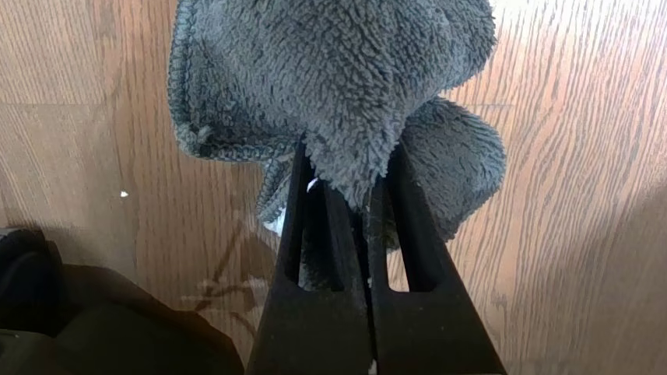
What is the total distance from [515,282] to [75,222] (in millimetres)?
473

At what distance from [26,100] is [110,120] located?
8.0cm

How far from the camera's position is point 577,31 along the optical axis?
43.0 cm

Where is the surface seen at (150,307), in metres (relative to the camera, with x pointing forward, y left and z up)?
(0.572, 0.211, -0.136)

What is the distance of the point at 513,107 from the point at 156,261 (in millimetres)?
394

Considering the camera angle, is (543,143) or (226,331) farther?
(226,331)

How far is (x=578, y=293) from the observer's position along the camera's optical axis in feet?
1.833

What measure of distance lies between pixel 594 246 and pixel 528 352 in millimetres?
150

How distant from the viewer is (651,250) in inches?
20.89

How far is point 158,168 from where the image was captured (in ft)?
1.603

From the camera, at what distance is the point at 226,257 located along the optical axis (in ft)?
1.763

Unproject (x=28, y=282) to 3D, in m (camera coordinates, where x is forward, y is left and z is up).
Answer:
(0.480, 0.299, -0.093)

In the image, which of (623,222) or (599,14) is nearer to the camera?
(599,14)

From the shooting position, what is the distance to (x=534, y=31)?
0.430 metres

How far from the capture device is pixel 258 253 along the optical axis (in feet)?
1.756

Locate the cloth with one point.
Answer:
(321, 19)

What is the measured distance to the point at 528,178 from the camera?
1.633 ft
